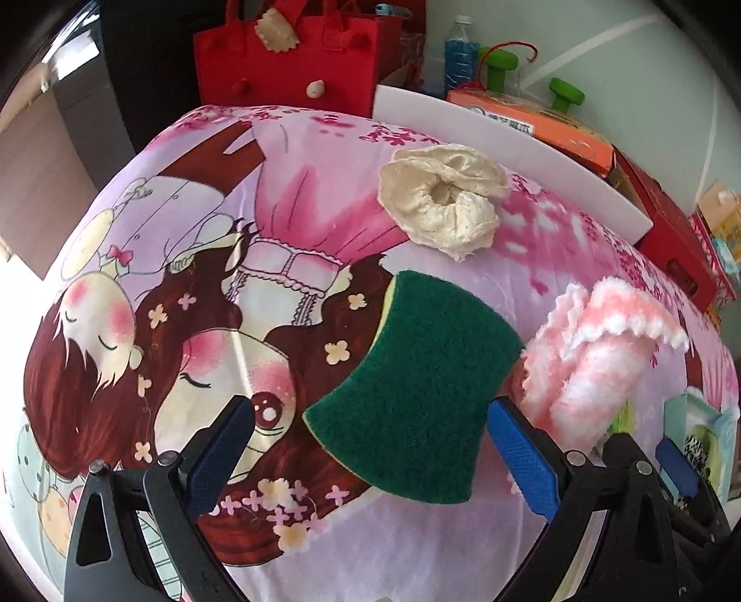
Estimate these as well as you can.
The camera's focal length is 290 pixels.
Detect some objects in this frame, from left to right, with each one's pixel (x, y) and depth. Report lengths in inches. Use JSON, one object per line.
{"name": "green sponge", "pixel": [409, 421], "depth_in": 4.0}
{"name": "cream fabric scrunchie", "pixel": [439, 196], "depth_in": 7.0}
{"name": "white box", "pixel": [536, 160], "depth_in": 9.7}
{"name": "orange box", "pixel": [569, 136], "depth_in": 9.0}
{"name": "pink fluffy cloth", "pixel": [573, 379], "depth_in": 3.7}

